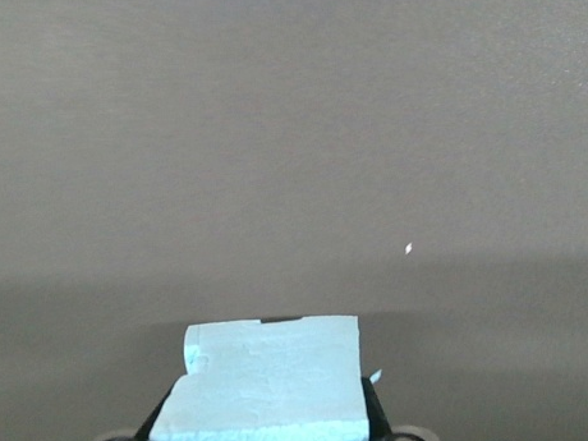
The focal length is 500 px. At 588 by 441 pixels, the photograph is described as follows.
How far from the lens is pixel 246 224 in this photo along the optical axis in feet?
0.692

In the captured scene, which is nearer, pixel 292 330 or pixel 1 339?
pixel 292 330

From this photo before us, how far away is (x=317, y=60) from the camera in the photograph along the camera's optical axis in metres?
0.203

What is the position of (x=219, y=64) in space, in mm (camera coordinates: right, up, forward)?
(-30, 63, 204)

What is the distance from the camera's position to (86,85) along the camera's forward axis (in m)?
0.207

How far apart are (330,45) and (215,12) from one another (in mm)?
48

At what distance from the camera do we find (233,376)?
0.147 m

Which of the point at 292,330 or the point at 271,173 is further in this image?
the point at 271,173

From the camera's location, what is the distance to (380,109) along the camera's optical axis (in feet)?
0.669

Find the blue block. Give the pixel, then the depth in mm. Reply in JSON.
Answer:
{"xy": [265, 416], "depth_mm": 127}

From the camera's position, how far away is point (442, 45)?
20.0cm

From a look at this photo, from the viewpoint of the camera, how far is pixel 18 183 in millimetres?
212

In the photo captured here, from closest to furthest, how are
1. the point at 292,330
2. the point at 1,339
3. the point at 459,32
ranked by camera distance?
the point at 292,330 < the point at 459,32 < the point at 1,339

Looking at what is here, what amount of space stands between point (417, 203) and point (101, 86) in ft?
0.458

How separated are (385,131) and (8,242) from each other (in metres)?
0.168

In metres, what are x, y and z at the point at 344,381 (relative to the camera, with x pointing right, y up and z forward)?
(0.015, -0.047, 0.141)

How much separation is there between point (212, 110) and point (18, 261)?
0.107 m

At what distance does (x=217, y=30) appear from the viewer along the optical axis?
7.98 inches
